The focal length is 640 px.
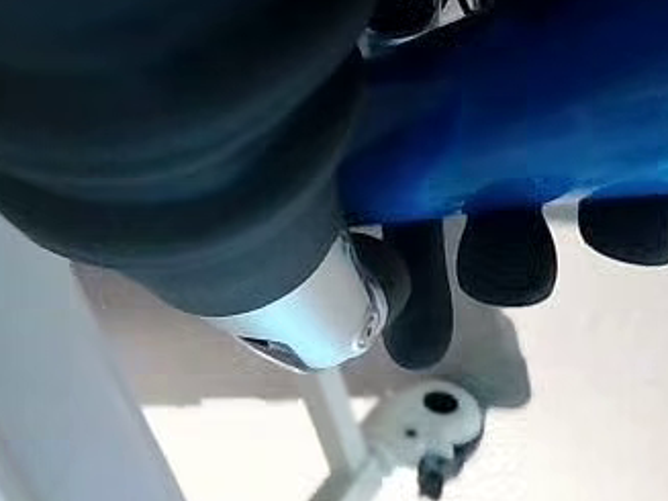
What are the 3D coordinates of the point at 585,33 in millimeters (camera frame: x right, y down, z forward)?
(33, -28, 83)

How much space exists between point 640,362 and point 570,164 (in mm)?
658

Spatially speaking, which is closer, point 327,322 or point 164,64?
point 164,64

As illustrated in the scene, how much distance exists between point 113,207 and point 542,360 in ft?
2.344

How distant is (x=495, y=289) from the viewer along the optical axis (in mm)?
127

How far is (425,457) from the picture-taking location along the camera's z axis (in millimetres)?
710

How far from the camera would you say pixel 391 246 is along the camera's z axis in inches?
5.12

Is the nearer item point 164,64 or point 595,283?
point 164,64

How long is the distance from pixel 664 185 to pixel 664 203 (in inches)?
1.60

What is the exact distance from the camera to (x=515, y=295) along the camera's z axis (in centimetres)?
12.7

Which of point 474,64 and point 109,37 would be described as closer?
point 109,37

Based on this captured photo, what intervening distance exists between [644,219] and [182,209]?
3.72 inches

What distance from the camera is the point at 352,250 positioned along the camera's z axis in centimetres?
11.1

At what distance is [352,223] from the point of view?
11.7cm

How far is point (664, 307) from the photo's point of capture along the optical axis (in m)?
0.624

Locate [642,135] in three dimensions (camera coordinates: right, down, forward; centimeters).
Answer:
(4.0, -1.5, 8.1)

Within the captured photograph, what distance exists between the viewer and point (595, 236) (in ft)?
0.437

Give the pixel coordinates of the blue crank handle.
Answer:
(562,93)
